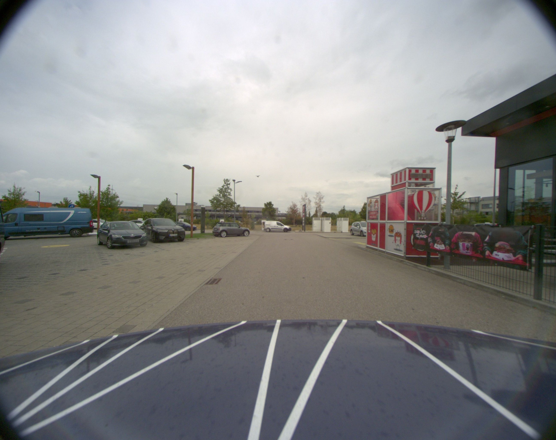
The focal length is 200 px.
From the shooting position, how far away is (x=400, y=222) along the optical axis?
7.74 metres

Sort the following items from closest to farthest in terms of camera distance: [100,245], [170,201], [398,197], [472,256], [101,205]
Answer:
1. [472,256]
2. [398,197]
3. [100,245]
4. [101,205]
5. [170,201]

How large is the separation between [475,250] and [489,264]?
397 millimetres

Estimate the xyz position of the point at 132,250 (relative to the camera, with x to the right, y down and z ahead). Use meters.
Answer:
(-7.84, 1.53, 10.47)

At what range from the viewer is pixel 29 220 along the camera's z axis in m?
15.3

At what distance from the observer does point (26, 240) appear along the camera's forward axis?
1531cm

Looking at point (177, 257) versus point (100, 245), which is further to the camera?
point (100, 245)

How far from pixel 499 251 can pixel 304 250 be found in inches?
301

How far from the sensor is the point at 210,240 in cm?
1573

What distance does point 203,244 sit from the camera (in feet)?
45.0

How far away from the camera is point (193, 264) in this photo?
7.59 metres

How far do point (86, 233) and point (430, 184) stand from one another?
24.8 m

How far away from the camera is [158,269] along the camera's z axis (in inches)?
267

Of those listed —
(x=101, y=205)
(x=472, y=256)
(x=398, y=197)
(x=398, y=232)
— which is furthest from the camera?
(x=101, y=205)

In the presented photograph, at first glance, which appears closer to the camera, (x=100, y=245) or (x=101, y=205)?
(x=100, y=245)

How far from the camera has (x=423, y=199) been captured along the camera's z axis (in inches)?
266

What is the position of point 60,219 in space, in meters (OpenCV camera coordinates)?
(-17.77, -0.25, 15.90)

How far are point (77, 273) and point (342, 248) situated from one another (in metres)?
11.3

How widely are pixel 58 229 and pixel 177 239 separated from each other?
1111 centimetres

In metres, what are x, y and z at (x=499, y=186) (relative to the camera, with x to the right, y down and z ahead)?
(11.09, -1.81, 9.84)

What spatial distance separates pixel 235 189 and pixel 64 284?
1832 cm

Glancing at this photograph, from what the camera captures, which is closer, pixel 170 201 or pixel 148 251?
pixel 148 251

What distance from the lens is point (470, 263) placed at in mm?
4399
